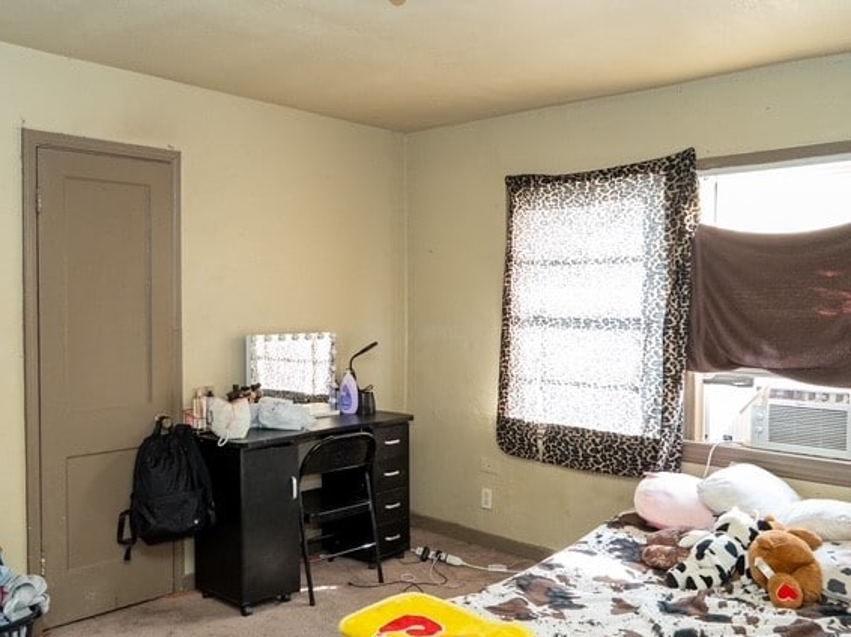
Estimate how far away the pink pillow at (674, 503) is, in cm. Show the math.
Edge pixels: (635, 511), (711, 511)
Real size ≈ 32.3 cm
Apparent size = 711 − 635 = 76 px
Focal length ≈ 770 px
Distance = focal length × real size / apparent size = 770 × 32.3 / 76 = 327.2 cm
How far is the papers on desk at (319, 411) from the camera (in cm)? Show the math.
Edge pixels: (300, 405), (338, 413)
Real size ≈ 21.6 cm
Apparent size = √((338 − 300)² + (413 − 405)²) = 39 px
Distance = focal length × real size / apparent size = 770 × 21.6 / 39 = 426.5 cm
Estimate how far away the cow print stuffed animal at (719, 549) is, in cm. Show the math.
Edge pixels: (665, 580), (771, 523)
Real size ≈ 41.8 cm
Apparent size = √((771 − 665)² + (580 − 523)²) = 120 px
Distance = focal length × real size / apparent size = 770 × 41.8 / 120 = 268.2 cm
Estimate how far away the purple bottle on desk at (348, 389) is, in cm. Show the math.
Edge pixels: (348, 369), (348, 414)
Real size ≈ 25.8 cm
Apparent size = 414 − 369 = 45 px
Distance = focal length × real size / apparent size = 770 × 25.8 / 45 = 441.5 cm
